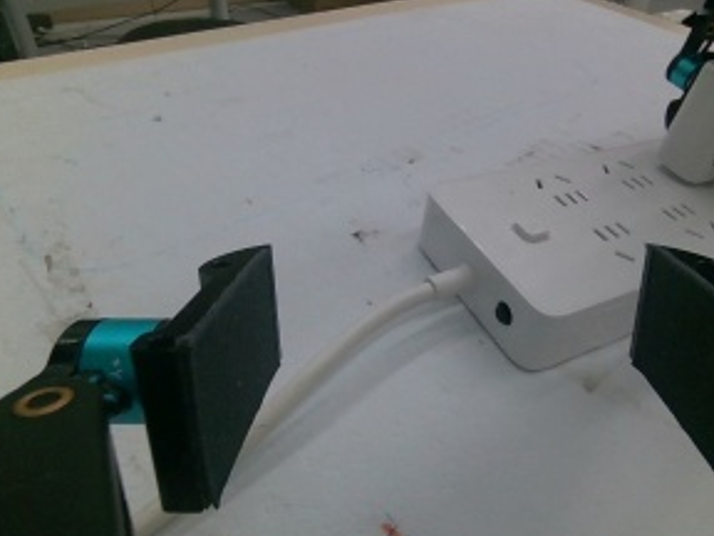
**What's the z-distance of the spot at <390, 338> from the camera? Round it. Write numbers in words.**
twenty centimetres

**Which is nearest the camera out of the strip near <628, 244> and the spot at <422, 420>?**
the spot at <422, 420>

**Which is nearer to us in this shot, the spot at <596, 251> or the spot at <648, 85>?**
the spot at <596, 251>

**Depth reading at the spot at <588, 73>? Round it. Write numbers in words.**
forty-three centimetres

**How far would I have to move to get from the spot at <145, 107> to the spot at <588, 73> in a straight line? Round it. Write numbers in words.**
thirty-four centimetres

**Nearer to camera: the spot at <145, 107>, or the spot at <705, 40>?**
the spot at <705, 40>

